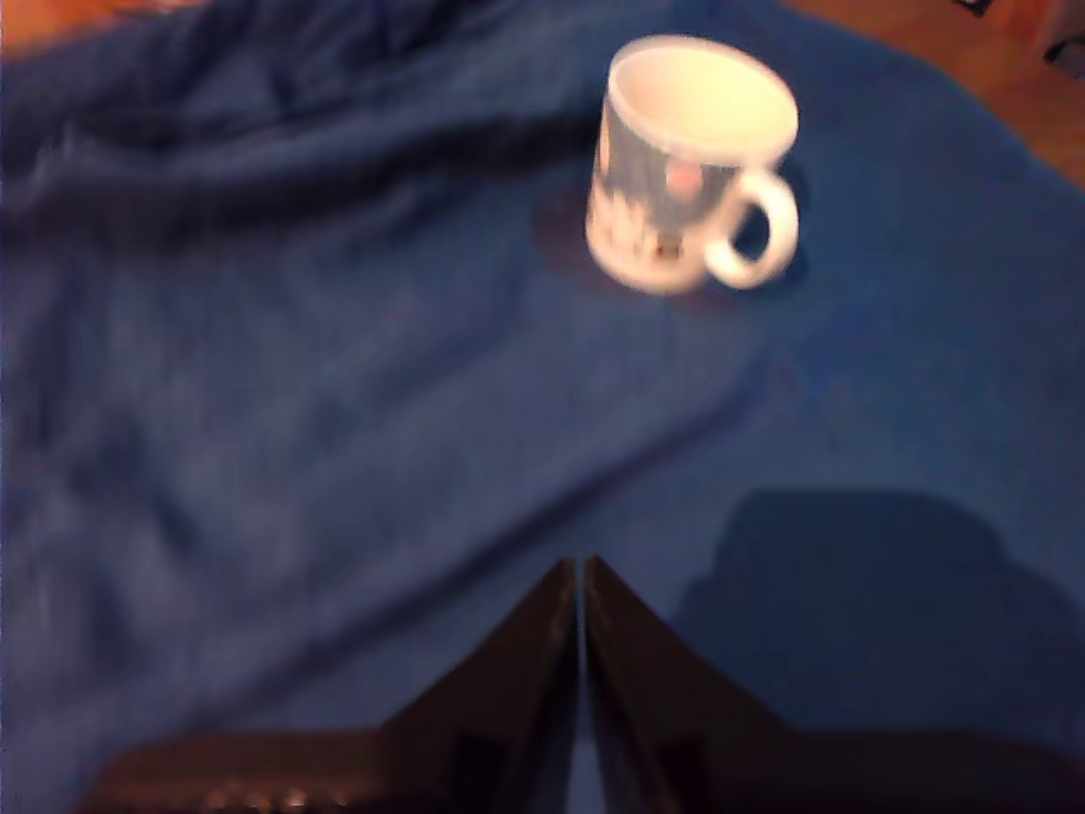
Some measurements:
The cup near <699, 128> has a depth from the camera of 358 mm.
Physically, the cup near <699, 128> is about 109 mm in length.
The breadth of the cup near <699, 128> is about 76 mm.
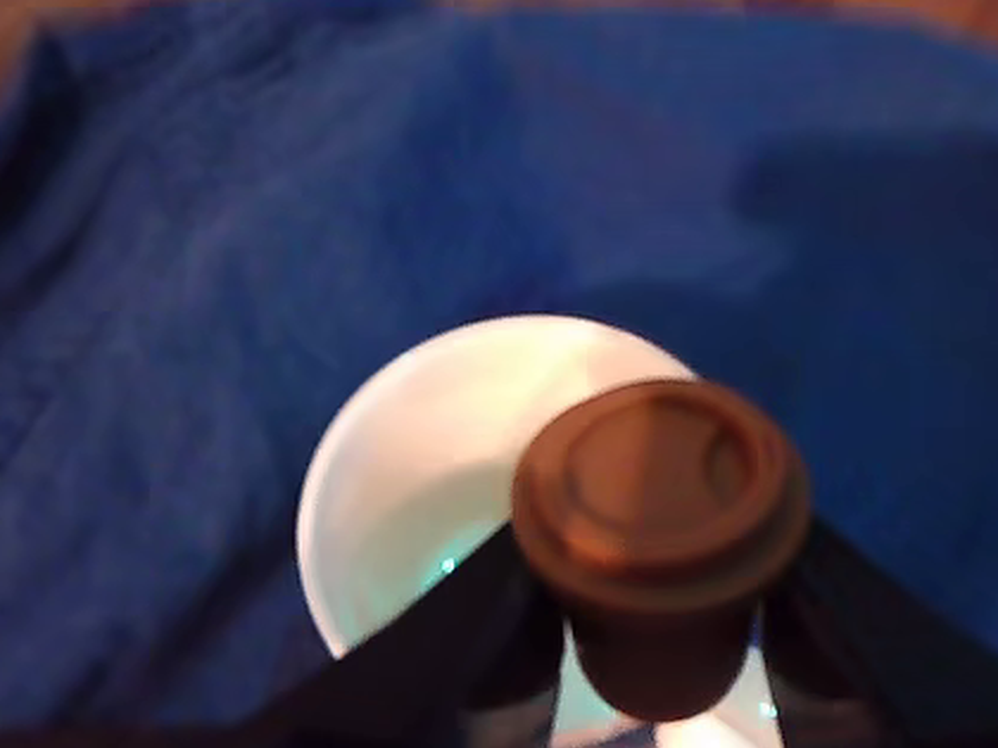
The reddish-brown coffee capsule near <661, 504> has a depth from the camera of 102 mm.
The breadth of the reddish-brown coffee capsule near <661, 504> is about 27 mm.
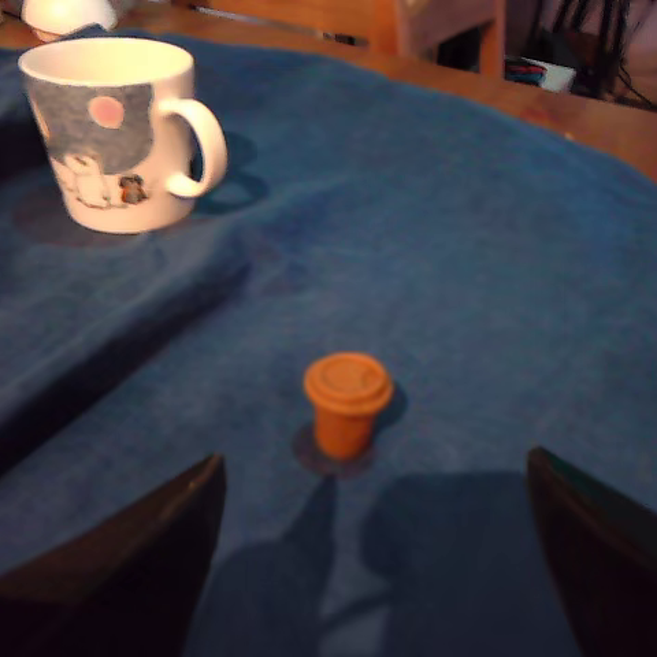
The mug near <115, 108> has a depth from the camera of 290 mm.
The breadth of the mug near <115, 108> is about 81 mm.
